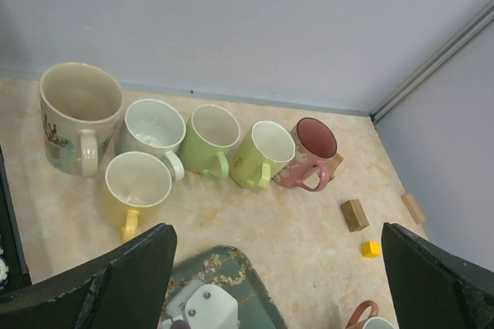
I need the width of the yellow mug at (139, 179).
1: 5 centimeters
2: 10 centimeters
2
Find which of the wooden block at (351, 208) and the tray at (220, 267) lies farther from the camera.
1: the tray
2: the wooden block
2
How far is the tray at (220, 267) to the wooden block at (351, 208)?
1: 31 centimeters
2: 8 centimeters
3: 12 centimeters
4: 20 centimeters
1
